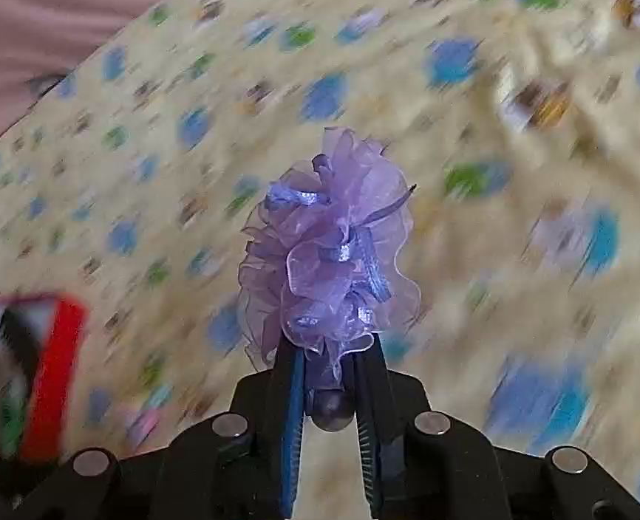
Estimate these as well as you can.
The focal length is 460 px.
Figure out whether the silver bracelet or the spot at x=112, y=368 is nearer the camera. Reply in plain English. I can't spot any silver bracelet.
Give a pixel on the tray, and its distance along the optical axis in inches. x=19, y=371, 13.0 inches
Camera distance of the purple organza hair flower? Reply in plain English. Estimated at 4.2 inches.
